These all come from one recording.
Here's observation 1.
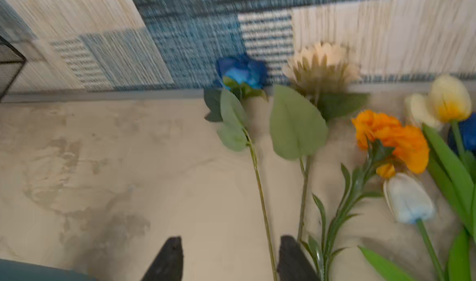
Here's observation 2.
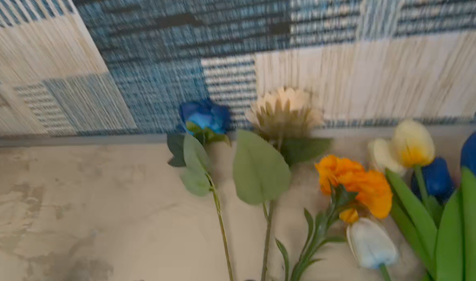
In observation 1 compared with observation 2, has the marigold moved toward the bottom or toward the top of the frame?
Toward the top
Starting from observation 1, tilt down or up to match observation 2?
Up
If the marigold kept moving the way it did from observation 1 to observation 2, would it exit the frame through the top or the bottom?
The bottom
